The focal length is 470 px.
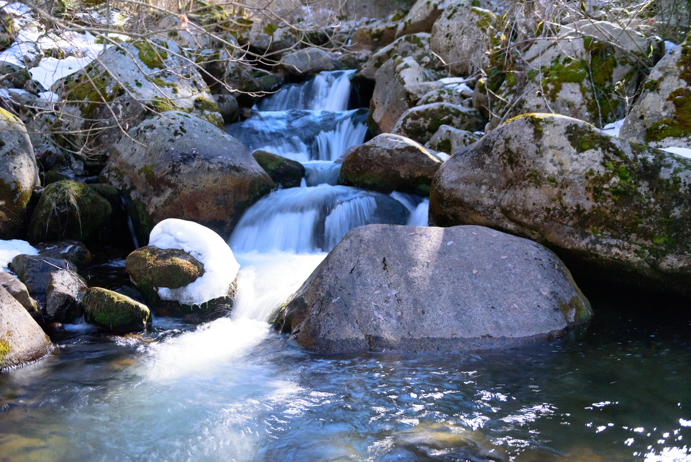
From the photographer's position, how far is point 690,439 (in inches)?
106

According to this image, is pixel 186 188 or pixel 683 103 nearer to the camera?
pixel 683 103

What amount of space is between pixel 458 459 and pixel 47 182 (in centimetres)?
773

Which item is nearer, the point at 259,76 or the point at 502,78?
the point at 502,78

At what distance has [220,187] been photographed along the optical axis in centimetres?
723

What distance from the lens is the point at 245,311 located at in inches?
207

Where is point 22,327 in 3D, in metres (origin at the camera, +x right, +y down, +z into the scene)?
(-2.73, 0.81, 3.98)

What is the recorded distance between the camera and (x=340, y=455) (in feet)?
8.89

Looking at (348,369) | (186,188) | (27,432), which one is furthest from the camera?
(186,188)

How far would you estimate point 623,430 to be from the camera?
2.79 meters

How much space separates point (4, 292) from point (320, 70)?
1321 cm

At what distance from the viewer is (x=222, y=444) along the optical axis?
9.48 feet

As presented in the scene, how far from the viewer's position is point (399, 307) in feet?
13.5

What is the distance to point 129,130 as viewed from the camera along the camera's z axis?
785 centimetres

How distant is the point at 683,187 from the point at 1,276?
21.4ft

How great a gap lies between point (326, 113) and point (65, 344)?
9465 millimetres

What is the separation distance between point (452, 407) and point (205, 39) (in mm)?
15033

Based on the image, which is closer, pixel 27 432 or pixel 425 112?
pixel 27 432

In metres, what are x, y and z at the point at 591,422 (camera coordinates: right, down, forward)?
(1.50, 1.17, 2.89)

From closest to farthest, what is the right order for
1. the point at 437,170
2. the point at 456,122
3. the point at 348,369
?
the point at 348,369, the point at 437,170, the point at 456,122

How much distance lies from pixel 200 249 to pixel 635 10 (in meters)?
7.23

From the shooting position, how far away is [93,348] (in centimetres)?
430

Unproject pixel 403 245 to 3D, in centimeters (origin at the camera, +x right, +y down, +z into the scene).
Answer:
(56, 14, 455)
